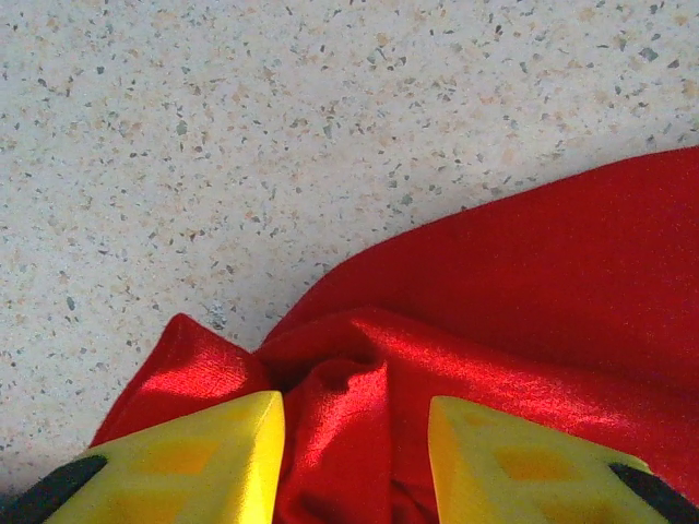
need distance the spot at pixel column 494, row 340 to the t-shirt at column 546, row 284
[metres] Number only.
0.022
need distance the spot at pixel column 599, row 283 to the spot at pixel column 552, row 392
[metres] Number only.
0.035
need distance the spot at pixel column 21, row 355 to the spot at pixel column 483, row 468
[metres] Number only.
0.197
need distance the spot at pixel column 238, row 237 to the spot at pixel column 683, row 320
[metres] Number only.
0.140
